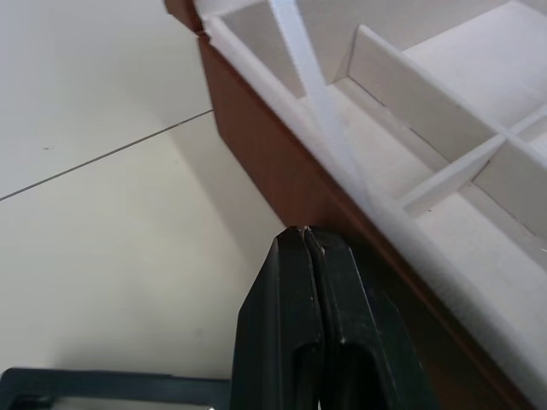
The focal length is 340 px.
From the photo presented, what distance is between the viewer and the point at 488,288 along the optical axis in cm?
12.9

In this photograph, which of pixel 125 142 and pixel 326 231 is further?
pixel 125 142

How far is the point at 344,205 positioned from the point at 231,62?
0.060 meters

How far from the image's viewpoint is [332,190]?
0.258ft

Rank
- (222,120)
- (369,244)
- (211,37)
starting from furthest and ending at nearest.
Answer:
(222,120)
(211,37)
(369,244)

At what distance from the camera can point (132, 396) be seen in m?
0.093

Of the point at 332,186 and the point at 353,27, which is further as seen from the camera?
the point at 353,27

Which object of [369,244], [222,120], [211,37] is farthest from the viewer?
[222,120]

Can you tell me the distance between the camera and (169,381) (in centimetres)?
9.7

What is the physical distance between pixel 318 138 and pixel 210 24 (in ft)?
0.189

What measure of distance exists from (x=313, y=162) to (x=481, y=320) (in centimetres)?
4.8

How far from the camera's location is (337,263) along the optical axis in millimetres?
72

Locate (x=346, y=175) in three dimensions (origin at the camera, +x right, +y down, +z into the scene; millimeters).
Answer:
(16, -6, 74)

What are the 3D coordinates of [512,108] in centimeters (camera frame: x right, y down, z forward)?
(12.3, -5.0, 17.2)

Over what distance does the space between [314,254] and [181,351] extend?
67 millimetres

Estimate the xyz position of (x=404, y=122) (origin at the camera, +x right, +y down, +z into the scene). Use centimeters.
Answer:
(6.4, -4.0, 16.4)

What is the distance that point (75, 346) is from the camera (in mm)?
115

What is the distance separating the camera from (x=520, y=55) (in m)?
0.193

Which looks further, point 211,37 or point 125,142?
point 125,142

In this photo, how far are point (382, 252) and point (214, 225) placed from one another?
84 mm

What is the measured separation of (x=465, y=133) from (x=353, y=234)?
9.4cm

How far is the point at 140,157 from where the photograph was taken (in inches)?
6.23

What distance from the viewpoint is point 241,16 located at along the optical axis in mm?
113
